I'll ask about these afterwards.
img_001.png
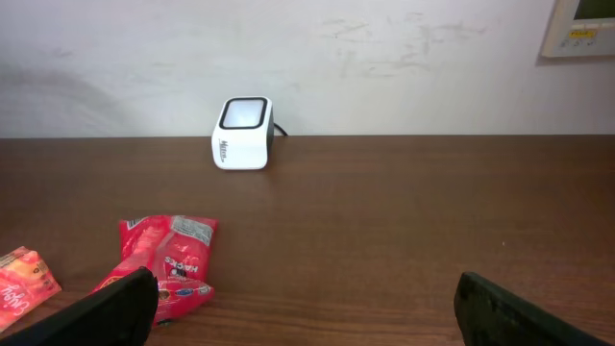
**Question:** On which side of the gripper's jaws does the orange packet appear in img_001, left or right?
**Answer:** left

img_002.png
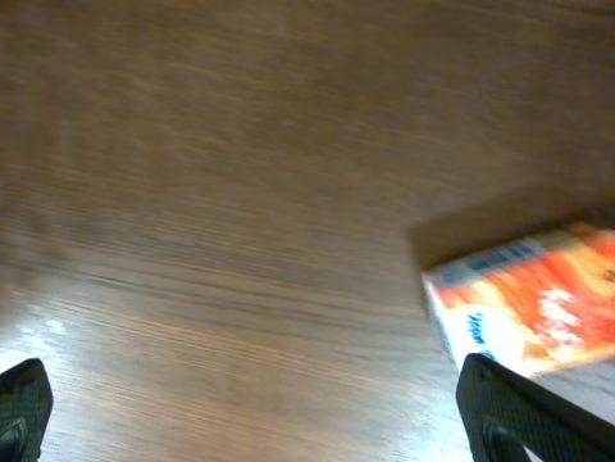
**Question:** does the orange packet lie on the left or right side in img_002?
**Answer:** right

